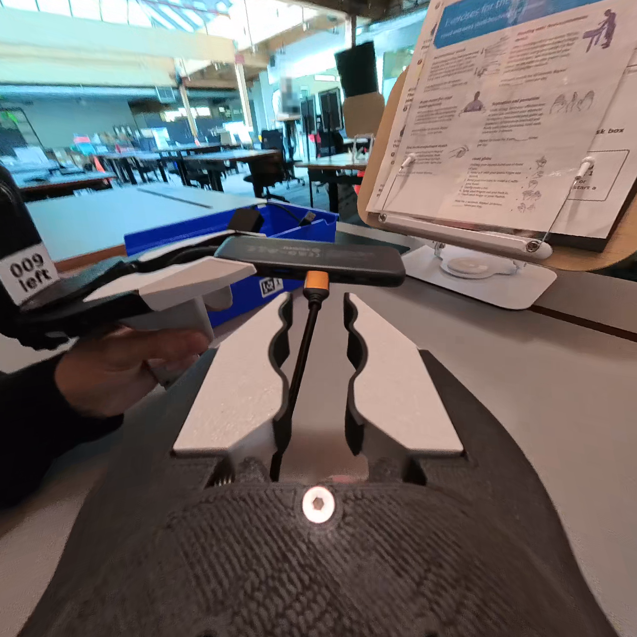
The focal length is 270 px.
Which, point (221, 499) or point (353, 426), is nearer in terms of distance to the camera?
point (221, 499)

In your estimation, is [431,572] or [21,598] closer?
[431,572]

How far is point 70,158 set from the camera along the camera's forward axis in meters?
4.736

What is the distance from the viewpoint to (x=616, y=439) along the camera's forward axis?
0.214 metres

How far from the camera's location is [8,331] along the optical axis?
0.182 m

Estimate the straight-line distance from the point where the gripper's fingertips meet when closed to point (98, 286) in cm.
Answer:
14.8

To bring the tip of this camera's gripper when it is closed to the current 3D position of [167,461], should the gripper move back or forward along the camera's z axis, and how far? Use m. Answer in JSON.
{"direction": "back", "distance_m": 0.093}

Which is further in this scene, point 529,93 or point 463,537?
point 529,93

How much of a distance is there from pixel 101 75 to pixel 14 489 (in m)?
7.512

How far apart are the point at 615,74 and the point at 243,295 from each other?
1.501 ft

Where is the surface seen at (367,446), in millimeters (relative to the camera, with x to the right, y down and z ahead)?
(13, 34, 72)

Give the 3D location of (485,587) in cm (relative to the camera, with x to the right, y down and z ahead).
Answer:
(2.5, 4.1, 4.1)

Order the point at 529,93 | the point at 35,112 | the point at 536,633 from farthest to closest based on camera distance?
the point at 35,112 → the point at 529,93 → the point at 536,633

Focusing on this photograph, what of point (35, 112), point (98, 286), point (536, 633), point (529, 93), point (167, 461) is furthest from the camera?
point (35, 112)

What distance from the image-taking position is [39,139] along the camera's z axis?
4824 mm

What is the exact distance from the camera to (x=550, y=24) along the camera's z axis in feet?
0.929

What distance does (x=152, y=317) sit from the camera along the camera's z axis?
172 millimetres

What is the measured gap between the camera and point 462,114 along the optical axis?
34.0 centimetres

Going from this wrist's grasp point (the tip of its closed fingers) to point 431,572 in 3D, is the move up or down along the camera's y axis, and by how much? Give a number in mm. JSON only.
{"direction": "down", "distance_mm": 54}

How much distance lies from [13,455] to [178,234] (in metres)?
0.389

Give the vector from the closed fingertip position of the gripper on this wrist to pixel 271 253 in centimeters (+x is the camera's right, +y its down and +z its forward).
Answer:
(-2.9, -2.6, 1.3)

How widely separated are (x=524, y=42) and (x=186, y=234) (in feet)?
1.746

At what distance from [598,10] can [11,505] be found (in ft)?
2.191

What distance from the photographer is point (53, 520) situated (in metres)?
0.194

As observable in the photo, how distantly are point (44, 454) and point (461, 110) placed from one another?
550mm

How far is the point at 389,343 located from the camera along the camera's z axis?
3.75 inches

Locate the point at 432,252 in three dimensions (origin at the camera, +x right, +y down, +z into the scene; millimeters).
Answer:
(227, -131, 534)
